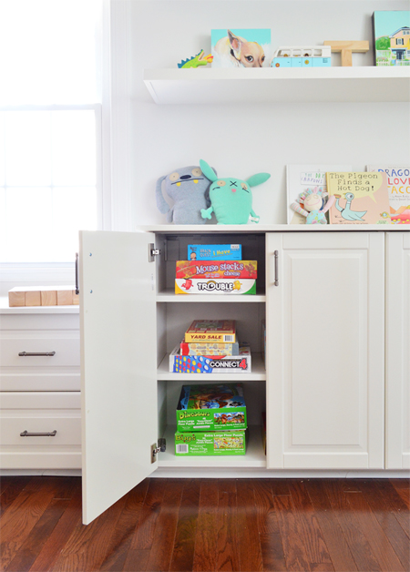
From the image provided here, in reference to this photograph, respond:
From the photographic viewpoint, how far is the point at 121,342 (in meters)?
1.39

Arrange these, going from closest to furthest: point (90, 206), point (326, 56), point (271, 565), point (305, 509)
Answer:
point (271, 565) < point (305, 509) < point (326, 56) < point (90, 206)

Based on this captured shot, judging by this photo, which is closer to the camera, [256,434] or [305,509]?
[305,509]

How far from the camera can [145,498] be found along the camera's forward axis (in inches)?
62.8

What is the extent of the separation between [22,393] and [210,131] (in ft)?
4.61

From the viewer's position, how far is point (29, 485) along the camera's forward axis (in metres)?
1.70

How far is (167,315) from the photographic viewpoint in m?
2.03

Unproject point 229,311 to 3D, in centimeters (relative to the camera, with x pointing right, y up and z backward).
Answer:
(11, -12, -202)

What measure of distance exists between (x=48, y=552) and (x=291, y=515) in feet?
2.62

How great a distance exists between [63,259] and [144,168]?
62cm

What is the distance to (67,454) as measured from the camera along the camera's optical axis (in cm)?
169

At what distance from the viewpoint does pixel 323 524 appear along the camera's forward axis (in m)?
1.43

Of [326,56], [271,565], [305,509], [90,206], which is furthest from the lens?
[90,206]

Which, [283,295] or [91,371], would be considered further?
[283,295]

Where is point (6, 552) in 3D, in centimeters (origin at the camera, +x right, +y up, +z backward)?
(-61, -82, -131)

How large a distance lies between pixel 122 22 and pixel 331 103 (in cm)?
103

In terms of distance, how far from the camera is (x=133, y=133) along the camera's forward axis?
2.02 m

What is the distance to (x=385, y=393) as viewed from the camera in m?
1.59

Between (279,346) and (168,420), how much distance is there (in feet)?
2.52

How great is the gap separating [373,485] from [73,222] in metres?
1.80

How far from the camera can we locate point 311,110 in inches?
78.2

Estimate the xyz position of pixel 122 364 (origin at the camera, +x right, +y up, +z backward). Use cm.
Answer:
(-27, -26, -139)
